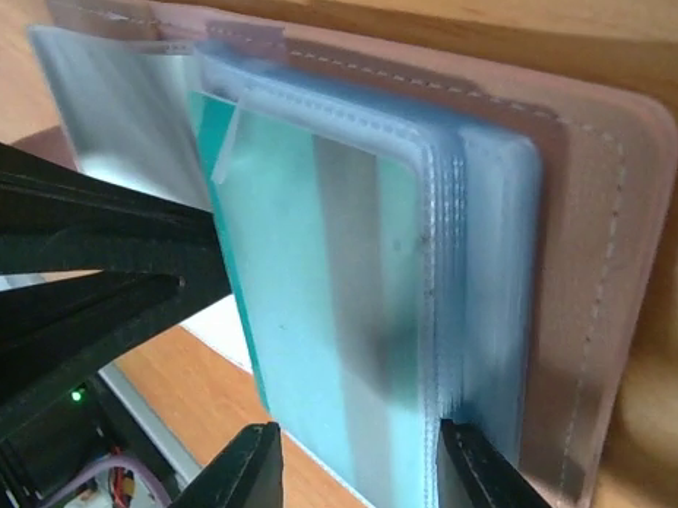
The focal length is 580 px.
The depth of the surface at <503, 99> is 7 centimetres.
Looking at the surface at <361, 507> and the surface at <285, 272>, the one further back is the surface at <361, 507>.
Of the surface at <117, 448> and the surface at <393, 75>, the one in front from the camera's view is the surface at <393, 75>.
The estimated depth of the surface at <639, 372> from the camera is 7 centimetres.
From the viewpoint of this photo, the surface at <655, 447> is 8 centimetres away.
